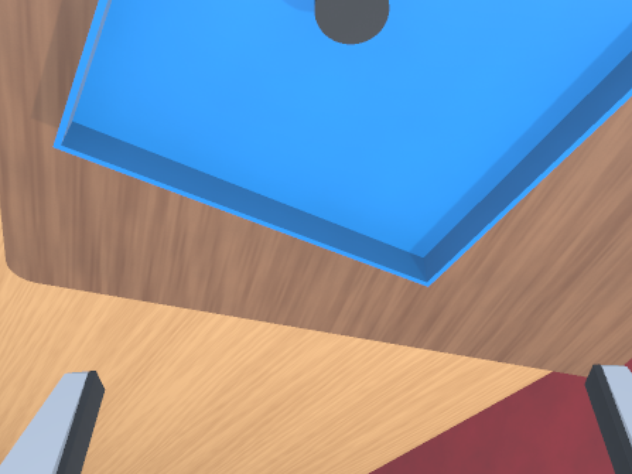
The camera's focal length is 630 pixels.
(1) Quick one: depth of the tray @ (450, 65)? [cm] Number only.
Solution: 27.9
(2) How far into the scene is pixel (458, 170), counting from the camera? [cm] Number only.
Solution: 32.4
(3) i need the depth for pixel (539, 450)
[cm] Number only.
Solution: 73.0
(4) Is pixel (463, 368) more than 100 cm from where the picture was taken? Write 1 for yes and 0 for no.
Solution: 0
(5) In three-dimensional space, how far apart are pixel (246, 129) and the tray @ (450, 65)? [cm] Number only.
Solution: 10.0
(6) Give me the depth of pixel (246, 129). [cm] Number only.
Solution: 30.6
